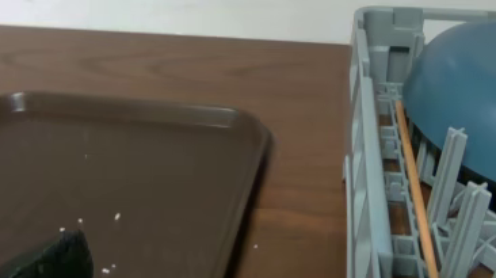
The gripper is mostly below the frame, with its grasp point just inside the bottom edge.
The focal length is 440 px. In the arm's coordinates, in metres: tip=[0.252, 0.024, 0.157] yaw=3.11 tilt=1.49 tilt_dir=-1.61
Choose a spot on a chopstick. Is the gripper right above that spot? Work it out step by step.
Chopstick: at (428, 247)
Where the gripper would land: below the picture
Gap right in the picture ≈ 0.083 m
Gap up in the picture ≈ 0.139 m
Picture right, in the arm's axes = (cos(yaw), sin(yaw)) = (cos(3.11), sin(3.11)) = (-1.000, 0.032)
Picture up, in the arm's axes = (-sin(yaw), cos(yaw)) = (-0.032, -1.000)
Move = gap right × picture right + gap up × picture up = 0.083 × (-1.000, 0.032) + 0.139 × (-0.032, -1.000) = (-0.087, -0.136) m
Goal = tip + move = (0.252, 0.024) + (-0.087, -0.136) = (0.165, -0.112) m
Length of the move = √((-0.087)² + (-0.136)²) = 0.161 m
Lined up (within 0.02 m)? 0.161 ≥ 0.02, so no
